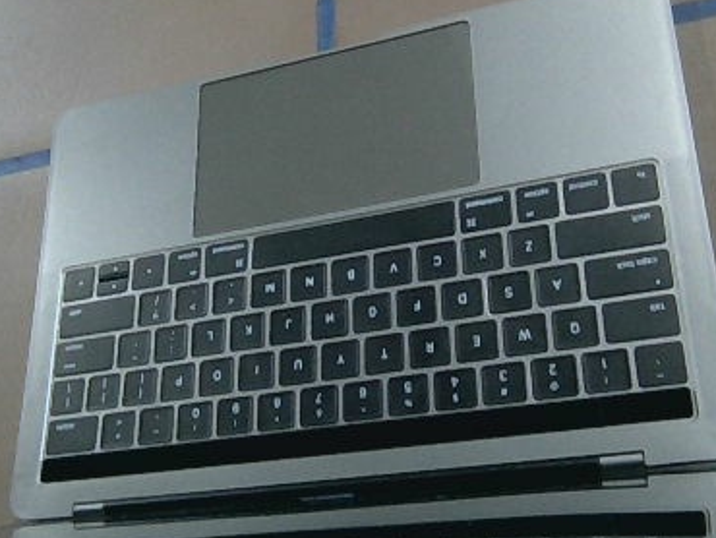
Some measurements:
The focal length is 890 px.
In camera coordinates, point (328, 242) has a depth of 39.1 centimetres.
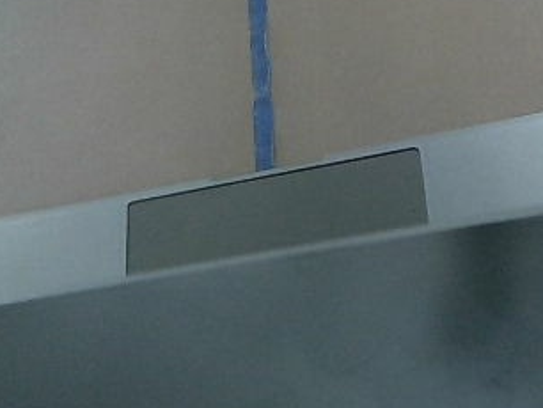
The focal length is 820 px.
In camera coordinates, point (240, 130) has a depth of 38.5 centimetres.
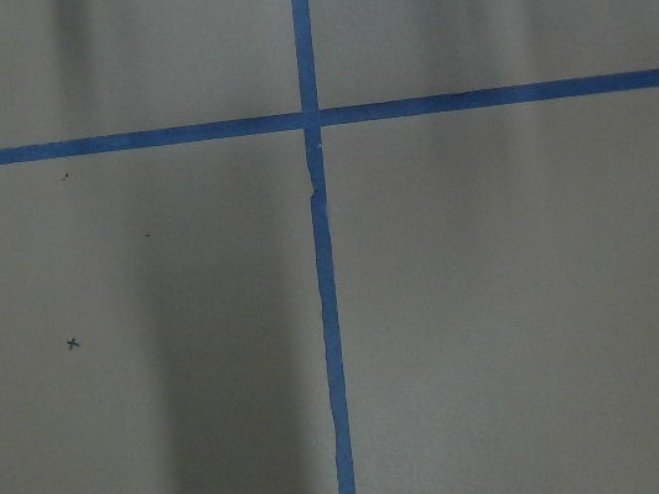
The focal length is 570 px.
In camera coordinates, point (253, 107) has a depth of 34.9 centimetres.
